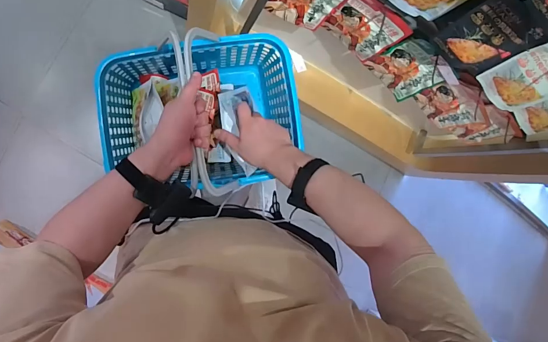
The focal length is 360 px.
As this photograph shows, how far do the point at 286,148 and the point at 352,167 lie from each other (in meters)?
1.222

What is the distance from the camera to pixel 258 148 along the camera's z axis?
57.8 cm

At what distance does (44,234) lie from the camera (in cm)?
37.9

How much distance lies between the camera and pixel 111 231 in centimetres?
42.2

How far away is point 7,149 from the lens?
127.8 cm

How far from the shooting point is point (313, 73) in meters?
1.427

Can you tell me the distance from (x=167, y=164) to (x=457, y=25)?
24.51 inches

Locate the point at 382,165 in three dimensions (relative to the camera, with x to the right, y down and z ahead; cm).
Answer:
(54.8, -0.9, 174.3)

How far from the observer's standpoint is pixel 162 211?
498 mm

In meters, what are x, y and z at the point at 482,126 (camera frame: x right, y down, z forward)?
(0.707, -0.107, 1.043)

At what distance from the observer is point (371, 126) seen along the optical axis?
62.00 inches

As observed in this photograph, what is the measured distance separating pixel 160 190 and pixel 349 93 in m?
1.166

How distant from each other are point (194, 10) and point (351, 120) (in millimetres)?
861

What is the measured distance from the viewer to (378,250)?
1.455 feet

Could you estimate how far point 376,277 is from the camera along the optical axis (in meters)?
0.427

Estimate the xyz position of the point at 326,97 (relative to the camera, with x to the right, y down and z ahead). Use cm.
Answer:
(22.4, -29.7, 146.7)

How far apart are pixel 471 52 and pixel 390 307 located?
0.566m

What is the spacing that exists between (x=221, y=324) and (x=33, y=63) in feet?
5.022
